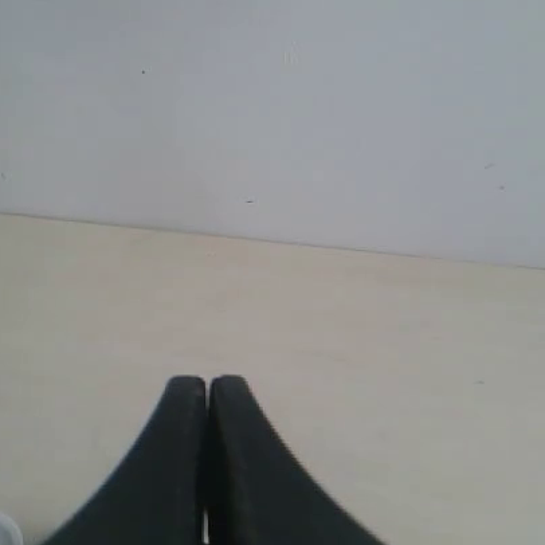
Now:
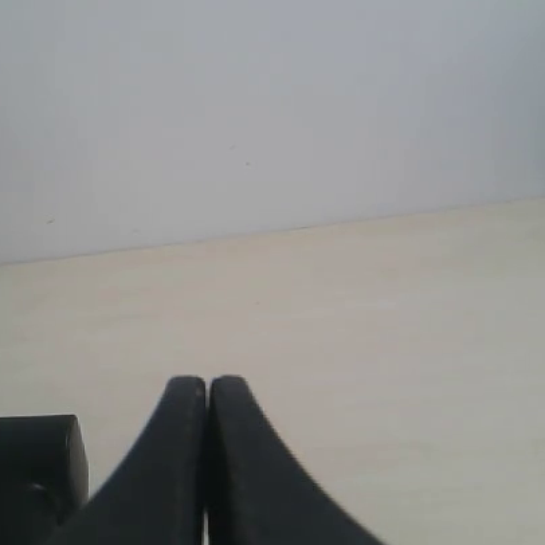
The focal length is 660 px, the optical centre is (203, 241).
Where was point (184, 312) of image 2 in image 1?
[388, 368]
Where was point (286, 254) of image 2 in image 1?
[518, 308]
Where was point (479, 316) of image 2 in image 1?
out of view
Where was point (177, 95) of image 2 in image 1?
[436, 101]
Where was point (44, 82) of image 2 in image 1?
[279, 61]
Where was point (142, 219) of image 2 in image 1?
[351, 222]
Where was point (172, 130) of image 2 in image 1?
[416, 138]
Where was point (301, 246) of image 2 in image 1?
[538, 300]
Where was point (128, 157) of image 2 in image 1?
[353, 157]
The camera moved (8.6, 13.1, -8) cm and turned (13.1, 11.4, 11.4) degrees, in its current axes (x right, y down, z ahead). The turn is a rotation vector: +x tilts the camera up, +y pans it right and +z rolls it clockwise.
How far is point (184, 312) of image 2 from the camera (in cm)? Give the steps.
Same point in image 1: (388, 368)
Lens distortion: small
Without the rotation = (388, 368) rotated by (-13.1, -11.4, -11.4) degrees = (297, 497)
Disparity in y = 497 - 312 = 185 px
Pixels from centre = 497 - 241 = 256 px
Depth = (focal length * move down - pixels from centre * move ahead) / disparity = (660 * 13.1 - 256 * (-8)) / 185 = (8646 - (-2048)) / 185 = 10694 / 185 = 57.8 cm
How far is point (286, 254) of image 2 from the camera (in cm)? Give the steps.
Same point in image 1: (518, 308)
Lens distortion: small
Without the rotation = (518, 308) rotated by (-13.1, -11.4, -11.4) degrees = (399, 405)
Disparity in y = 405 - 254 = 151 px
Pixels from centre = 405 - 241 = 164 px
Depth = (focal length * move down - pixels from centre * move ahead) / disparity = (660 * 13.1 - 164 * (-8)) / 151 = (8646 - (-1312)) / 151 = 9958 / 151 = 65.9 cm
